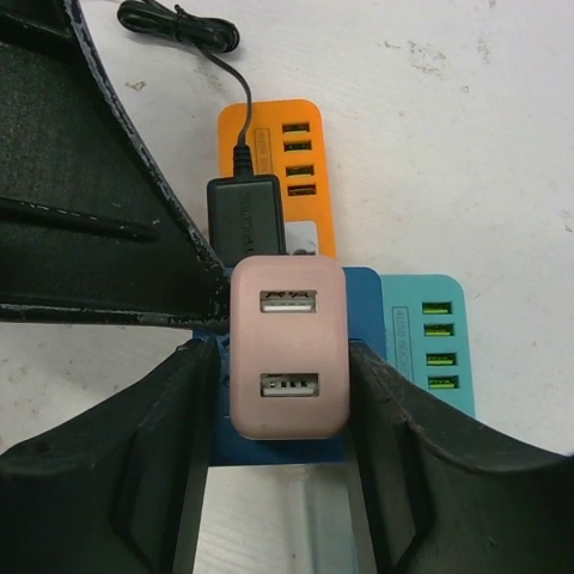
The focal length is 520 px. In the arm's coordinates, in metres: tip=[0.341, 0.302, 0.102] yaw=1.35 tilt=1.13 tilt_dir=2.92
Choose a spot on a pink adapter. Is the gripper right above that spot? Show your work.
Pink adapter: at (286, 346)
Spot straight below the gripper: (273, 349)
Offset right in the image ~ 0.003 m
Offset up in the image ~ -0.002 m
Image right, in the arm's axes = (cos(yaw), sin(yaw)) = (cos(1.35), sin(1.35)) = (0.219, 0.976)
Image up, in the arm's axes = (-sin(yaw), cos(yaw)) = (-0.976, 0.219)
Move = offset right * image right + offset up * image up = 0.003 * (0.219, 0.976) + (-0.002) * (-0.976, 0.219) = (0.003, 0.002) m
Goal = tip + move = (0.341, 0.302) + (0.003, 0.002) = (0.344, 0.304) m
Length of the move = sqrt(0.003**2 + 0.002**2) = 0.004 m
Lined up (within 0.02 m)? 0.004 < 0.02, so yes
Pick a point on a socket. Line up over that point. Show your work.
Socket: at (278, 156)
Spot straight below the gripper: (273, 349)
Offset right in the image ~ -0.001 m
Offset up in the image ~ 0.103 m
Image right, in the arm's axes = (cos(yaw), sin(yaw)) = (cos(1.35), sin(1.35)) = (0.219, 0.976)
Image up, in the arm's axes = (-sin(yaw), cos(yaw)) = (-0.976, 0.219)
Move = offset right * image right + offset up * image up = -0.001 * (0.219, 0.976) + 0.103 * (-0.976, 0.219) = (-0.101, 0.022) m
Goal = tip + move = (0.341, 0.302) + (-0.101, 0.022) = (0.240, 0.324) m
Length of the move = sqrt((-0.101)**2 + 0.022**2) = 0.103 m
Lined up to begin with (within 0.02 m)? 0.103 >= 0.02, so no
